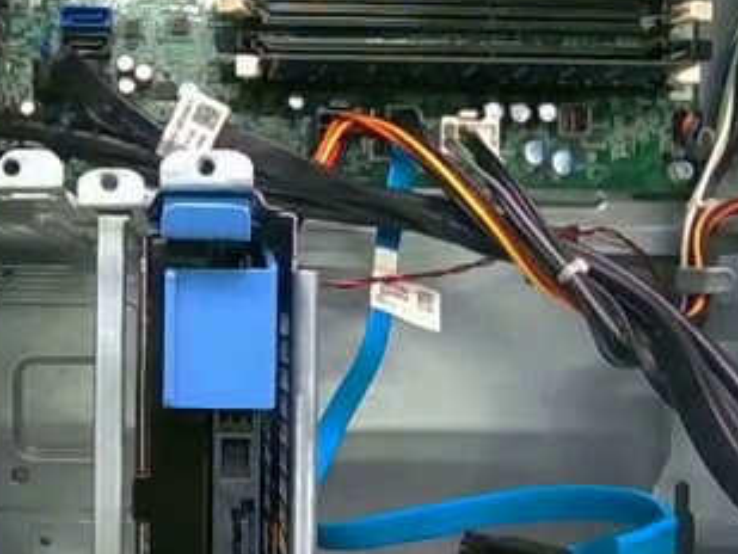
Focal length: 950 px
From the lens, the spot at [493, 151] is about 12 in away.
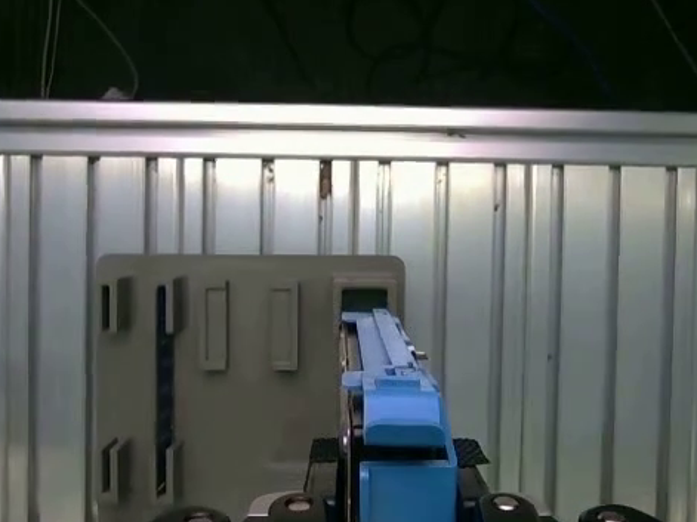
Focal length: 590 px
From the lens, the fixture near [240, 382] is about 16 in away.
